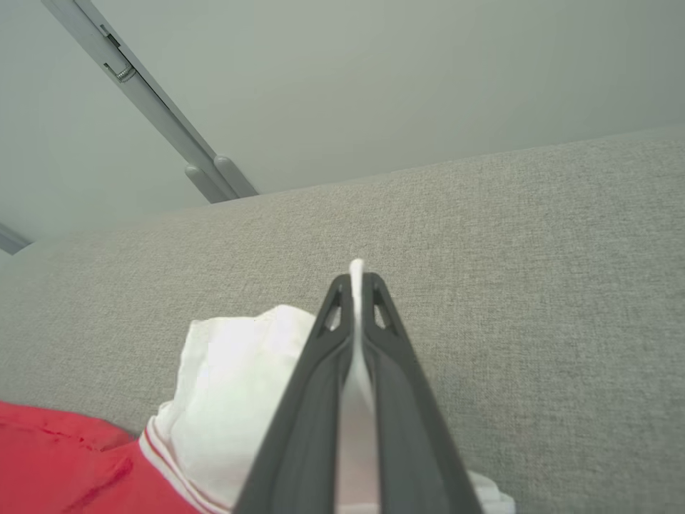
Question: Relative to the camera, is the spot at pixel (64, 126) farther off than the spot at pixel (67, 345)? Write 1 for yes and 0 for no.
Answer: 1

Question: I need to know which of the spot at pixel (359, 185) and the spot at pixel (452, 68) is farther from the camera.
Answer: Probably the spot at pixel (452, 68).

Question: From the camera, how far is the spot at pixel (83, 385)?
Answer: 24.9 centimeters or so.

